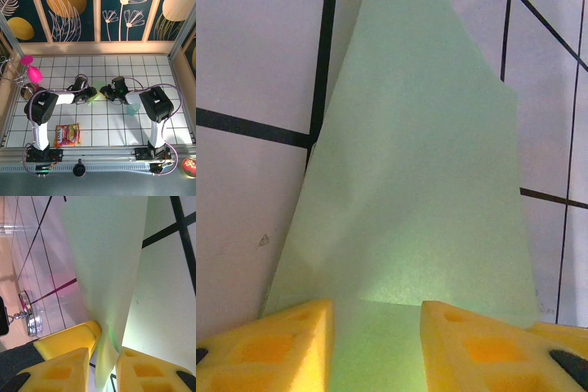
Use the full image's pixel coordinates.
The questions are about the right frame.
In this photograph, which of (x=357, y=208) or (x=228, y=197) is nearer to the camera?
(x=228, y=197)

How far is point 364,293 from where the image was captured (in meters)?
0.106

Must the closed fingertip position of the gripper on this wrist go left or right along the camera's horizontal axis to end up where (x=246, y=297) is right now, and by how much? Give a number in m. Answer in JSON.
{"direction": "left", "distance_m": 0.032}

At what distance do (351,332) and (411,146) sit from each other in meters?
0.067

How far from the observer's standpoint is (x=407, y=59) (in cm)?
11.6

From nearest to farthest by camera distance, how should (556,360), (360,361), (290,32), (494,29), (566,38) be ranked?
(556,360)
(290,32)
(360,361)
(494,29)
(566,38)

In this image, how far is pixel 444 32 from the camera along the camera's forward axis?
0.426 feet

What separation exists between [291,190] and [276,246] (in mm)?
16

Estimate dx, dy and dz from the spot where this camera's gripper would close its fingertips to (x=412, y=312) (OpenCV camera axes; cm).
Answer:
(1.3, 1.0, 3.0)

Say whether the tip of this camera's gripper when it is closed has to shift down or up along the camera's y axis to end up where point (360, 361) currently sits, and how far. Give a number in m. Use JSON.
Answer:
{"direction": "down", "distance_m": 0.020}

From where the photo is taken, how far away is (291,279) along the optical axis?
0.088 metres

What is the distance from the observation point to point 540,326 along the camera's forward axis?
120 millimetres

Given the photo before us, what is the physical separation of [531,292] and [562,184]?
77 millimetres

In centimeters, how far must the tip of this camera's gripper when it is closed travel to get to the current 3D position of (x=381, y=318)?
2.0

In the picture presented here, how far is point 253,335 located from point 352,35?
88mm

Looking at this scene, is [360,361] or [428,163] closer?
[360,361]

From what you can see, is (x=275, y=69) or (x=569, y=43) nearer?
(x=275, y=69)

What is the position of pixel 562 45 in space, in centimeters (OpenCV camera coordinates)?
(10.9, -9.6, 21.3)

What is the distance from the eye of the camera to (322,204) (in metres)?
0.094

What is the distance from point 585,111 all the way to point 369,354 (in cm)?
23.5

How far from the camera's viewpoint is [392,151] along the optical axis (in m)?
0.112

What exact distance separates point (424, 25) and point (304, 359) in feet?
0.382

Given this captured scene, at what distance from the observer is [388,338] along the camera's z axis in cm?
11.5

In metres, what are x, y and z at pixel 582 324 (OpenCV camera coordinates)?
(0.152, 0.103, 0.265)

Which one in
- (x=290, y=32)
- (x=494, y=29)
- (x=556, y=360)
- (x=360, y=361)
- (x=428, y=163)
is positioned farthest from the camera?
(x=494, y=29)

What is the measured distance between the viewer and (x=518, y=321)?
0.185 metres

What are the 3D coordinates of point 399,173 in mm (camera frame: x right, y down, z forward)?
(3, -8, 115)
